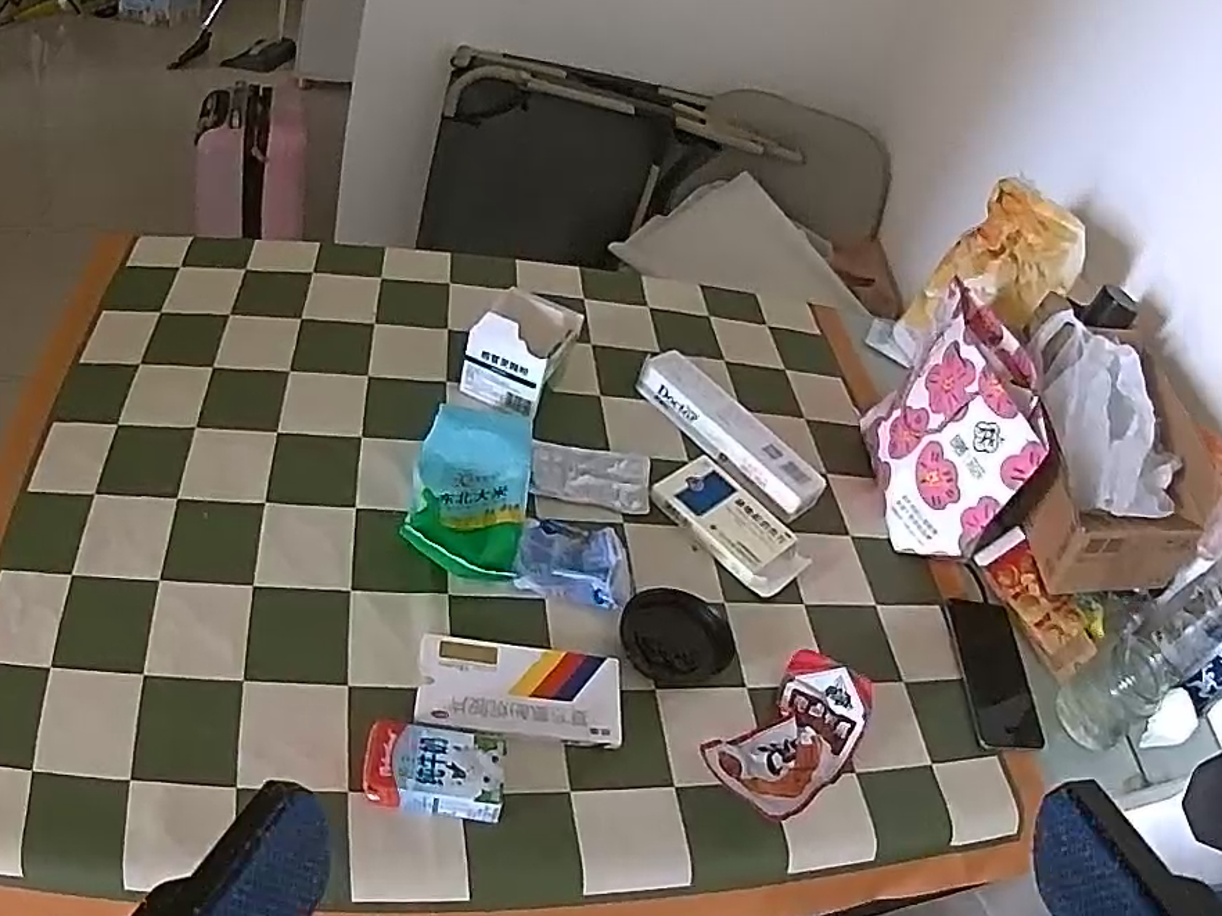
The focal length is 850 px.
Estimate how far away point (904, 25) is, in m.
1.340
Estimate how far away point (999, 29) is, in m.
1.104
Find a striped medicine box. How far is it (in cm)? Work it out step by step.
Position in the image: (523, 693)
Edge pixels: (419, 680), (620, 703)
Size in the image = √((620 - 419)² + (703 - 680)²) = 202 px
True size ≈ 14.2 cm
Distance from the camera = focal length × true size / size in the image = 850 × 14.2 / 202 = 59.8 cm
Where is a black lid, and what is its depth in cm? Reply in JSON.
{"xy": [671, 633], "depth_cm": 64.9}
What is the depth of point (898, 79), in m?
1.391
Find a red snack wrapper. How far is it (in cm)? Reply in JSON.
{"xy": [793, 735], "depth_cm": 62.0}
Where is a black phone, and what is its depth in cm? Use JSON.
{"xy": [994, 672], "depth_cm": 73.2}
